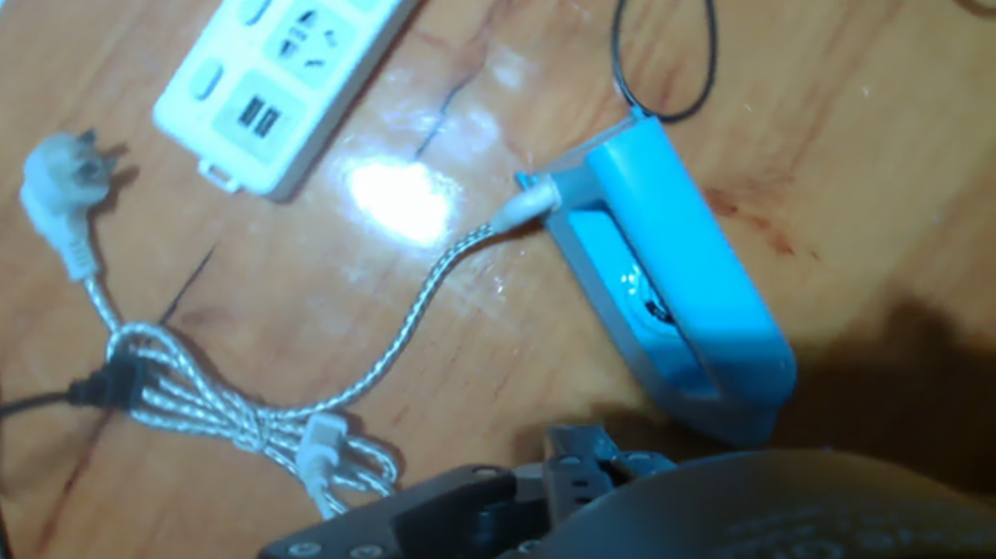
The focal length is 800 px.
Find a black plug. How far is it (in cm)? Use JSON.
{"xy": [110, 391], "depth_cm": 37.2}
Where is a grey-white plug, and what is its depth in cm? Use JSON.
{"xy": [66, 165], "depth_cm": 38.9}
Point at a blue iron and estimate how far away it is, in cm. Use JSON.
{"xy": [634, 231], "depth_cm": 30.8}
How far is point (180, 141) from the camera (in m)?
0.38
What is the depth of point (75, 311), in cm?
41.9
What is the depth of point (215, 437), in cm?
39.1
